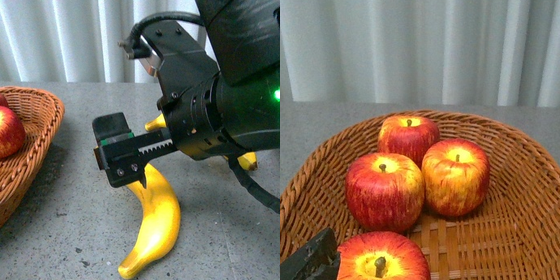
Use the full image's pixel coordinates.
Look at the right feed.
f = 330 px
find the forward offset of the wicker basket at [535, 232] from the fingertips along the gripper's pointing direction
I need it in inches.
Approximately 5.3 in.

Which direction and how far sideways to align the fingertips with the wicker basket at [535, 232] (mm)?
Right 76 mm.

